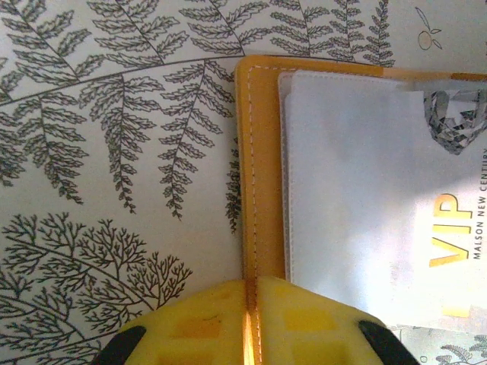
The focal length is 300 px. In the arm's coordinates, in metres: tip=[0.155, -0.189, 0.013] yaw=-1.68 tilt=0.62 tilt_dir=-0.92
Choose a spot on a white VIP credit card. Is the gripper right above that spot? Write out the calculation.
White VIP credit card: pixel (358, 190)
Where the gripper would land: (248, 289)
Offset right in the image: about 0.036 m
Offset up in the image: about 0.032 m
Image right, in the arm's axes = (cos(yaw), sin(yaw)) = (cos(-1.68), sin(-1.68)) = (-0.109, -0.994)
Image up, in the arm's axes = (-sin(yaw), cos(yaw)) = (0.994, -0.109)
Move = offset right * image right + offset up * image up = 0.036 * (-0.109, -0.994) + 0.032 * (0.994, -0.109) = (0.028, -0.039) m
Goal = tip + move = (0.155, -0.189) + (0.028, -0.039) = (0.183, -0.228) m
Distance to move = sqrt(0.028^2 + (-0.039)^2) = 0.048 m
Lined up (within 0.02 m)? 0.048 >= 0.02, so no
